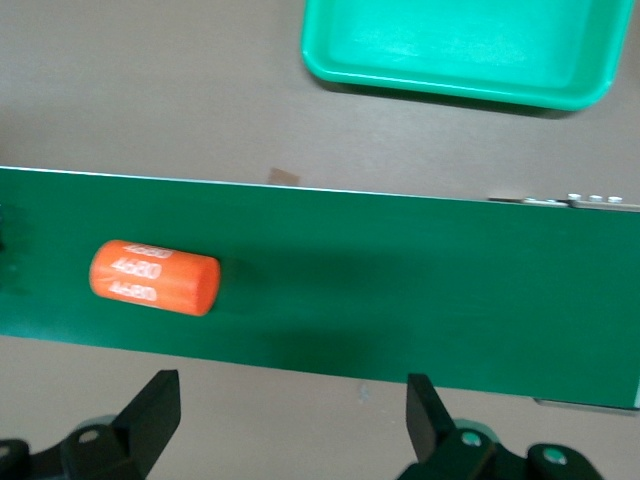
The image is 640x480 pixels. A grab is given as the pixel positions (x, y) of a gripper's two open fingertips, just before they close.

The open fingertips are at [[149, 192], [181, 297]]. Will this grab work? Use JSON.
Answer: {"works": false, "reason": "finger_hits_object"}

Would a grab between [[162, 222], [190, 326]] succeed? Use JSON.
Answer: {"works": true}

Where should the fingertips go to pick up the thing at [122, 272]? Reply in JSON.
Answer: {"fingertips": [[158, 311], [165, 234]]}

